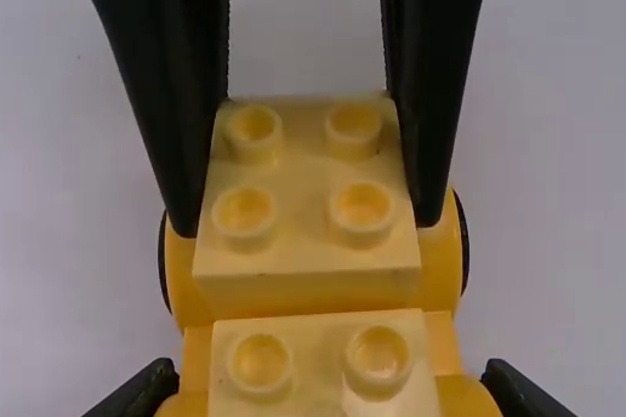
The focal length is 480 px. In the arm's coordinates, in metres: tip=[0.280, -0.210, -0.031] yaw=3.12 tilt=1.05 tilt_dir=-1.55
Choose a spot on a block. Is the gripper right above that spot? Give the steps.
Block: at (325, 405)
Spot straight below the gripper: (325, 387)
Gap right in the image: about 0.001 m
Gap up in the image: about -0.009 m
Image right, in the arm's axes = (cos(yaw), sin(yaw)) = (cos(3.12), sin(3.12)) = (-1.000, 0.022)
Image up, in the arm's axes = (-sin(yaw), cos(yaw)) = (-0.022, -1.000)
Move = gap right * image right + gap up * image up = 0.001 * (-1.000, 0.022) + (-0.009) * (-0.022, -1.000) = (-0.001, 0.009) m
Goal = tip + move = (0.280, -0.210) + (-0.001, 0.009) = (0.279, -0.201) m
Distance to move = sqrt((-0.001)^2 + 0.009^2) = 0.009 m
Lined up (within 0.02 m)? 0.009 < 0.02, so yes
